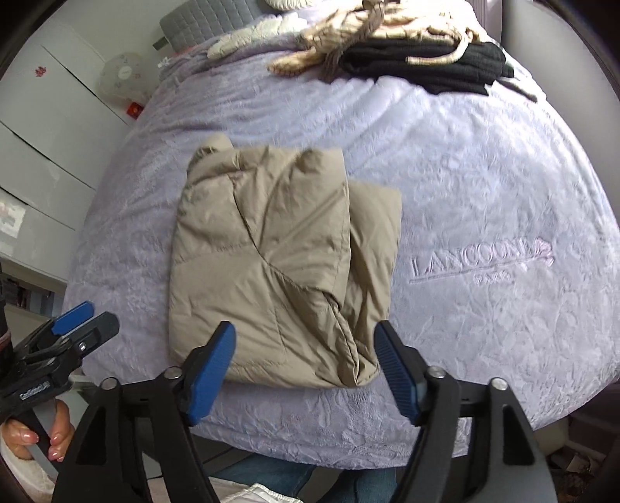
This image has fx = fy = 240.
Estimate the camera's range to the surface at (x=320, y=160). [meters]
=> 0.237 meters.
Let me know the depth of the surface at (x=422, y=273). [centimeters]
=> 27.5 centimeters.
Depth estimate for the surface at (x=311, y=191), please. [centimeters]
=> 23.6 centimeters.
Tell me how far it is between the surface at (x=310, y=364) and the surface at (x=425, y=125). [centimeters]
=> 43.8 centimeters.
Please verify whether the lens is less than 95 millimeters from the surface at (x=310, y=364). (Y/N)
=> N.
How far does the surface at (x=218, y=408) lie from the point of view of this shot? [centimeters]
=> 27.1 centimeters.
